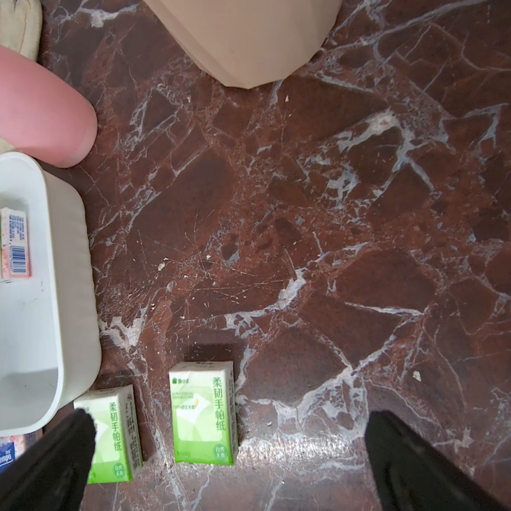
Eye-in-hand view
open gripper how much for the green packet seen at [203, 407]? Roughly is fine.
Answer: Approximately 0.06 m.
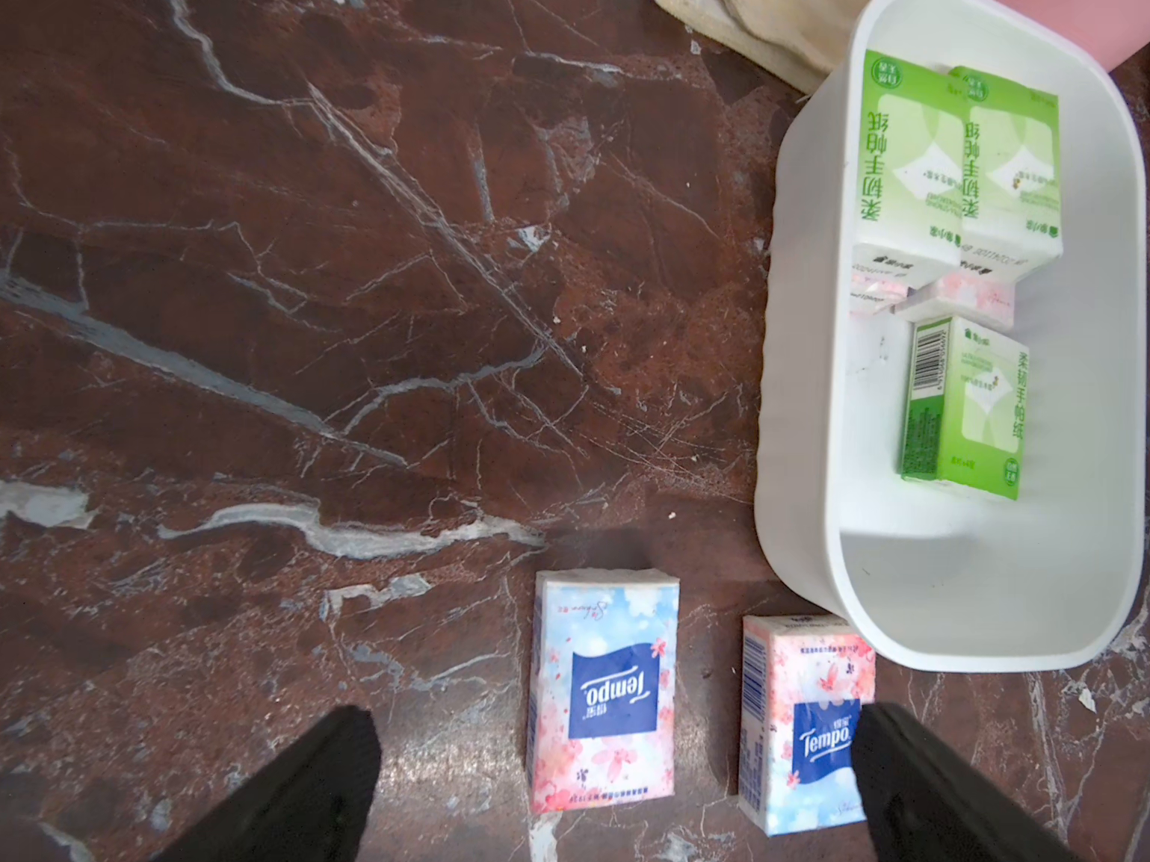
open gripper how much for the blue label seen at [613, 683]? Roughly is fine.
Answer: Approximately 0.03 m.
